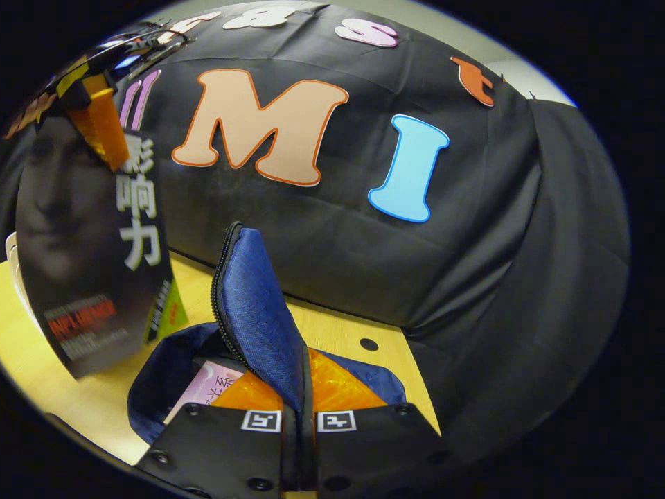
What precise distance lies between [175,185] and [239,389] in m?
0.618

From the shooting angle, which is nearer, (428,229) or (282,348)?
(282,348)

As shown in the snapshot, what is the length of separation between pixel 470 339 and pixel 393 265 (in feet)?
1.680

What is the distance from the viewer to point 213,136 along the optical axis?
42.2 centimetres

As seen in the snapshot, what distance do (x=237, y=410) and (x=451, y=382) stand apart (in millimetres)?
910

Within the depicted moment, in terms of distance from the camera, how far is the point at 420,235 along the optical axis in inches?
21.88

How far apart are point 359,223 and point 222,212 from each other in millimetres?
354

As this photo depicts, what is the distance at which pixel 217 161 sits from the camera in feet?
1.500

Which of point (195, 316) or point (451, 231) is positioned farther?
point (451, 231)

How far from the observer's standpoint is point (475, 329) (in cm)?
66.7

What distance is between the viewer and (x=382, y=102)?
43.7cm

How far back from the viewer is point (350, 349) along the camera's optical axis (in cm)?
48.9

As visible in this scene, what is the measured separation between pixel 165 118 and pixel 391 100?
60.9 cm

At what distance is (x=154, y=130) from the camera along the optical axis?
0.381 meters

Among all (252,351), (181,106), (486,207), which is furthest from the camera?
(486,207)

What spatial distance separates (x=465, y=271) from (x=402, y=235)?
0.840 feet

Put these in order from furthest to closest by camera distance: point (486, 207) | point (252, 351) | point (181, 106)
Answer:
point (486, 207) > point (181, 106) > point (252, 351)

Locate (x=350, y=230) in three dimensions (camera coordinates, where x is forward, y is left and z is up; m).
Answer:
(0.550, -0.045, 0.054)

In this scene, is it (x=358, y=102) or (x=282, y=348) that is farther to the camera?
(x=358, y=102)

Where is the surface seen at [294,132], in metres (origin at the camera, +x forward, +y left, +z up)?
(0.449, 0.080, 0.312)

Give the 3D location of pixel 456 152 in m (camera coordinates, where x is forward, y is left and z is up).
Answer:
(0.491, -0.356, 0.303)

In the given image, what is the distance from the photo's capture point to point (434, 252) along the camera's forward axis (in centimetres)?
57.2

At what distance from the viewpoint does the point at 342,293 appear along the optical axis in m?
0.614
